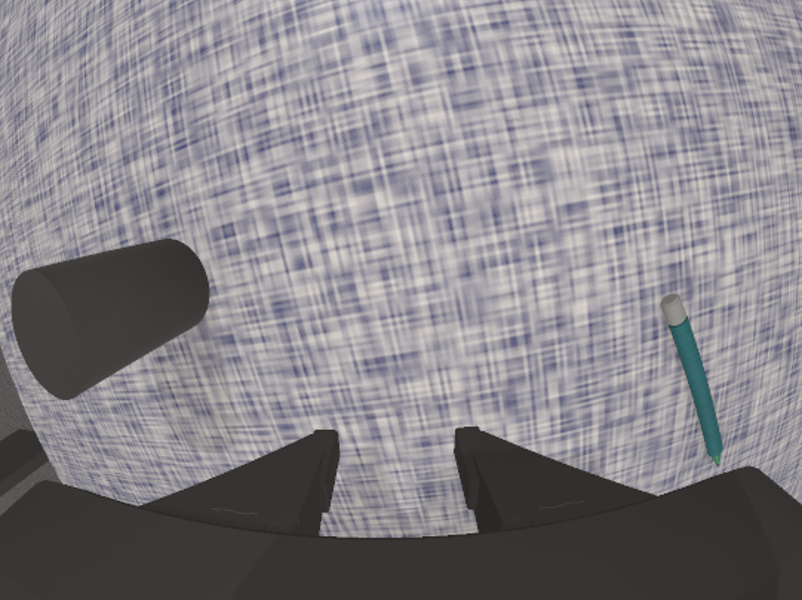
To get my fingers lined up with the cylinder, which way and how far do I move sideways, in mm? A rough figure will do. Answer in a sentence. Seen from the wrist camera, the cylinder is offset from the fingertips by 71 mm left.
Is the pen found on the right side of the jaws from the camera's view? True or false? True.
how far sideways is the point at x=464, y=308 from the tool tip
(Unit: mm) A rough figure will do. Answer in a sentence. The off-center distance of the point at x=464, y=308 from the gripper centerline is 21 mm right.
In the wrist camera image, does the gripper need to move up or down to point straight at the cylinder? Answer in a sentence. From the wrist cam's viewpoint, getting the tool on the cylinder means going up.
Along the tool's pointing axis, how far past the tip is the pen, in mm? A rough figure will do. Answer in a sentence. Measured along the approach axis, the fingertips are short of the pen by 8 mm.
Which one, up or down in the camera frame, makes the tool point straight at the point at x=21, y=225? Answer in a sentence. In the camera picture, the vertical way to aim at the point at x=21, y=225 is up.
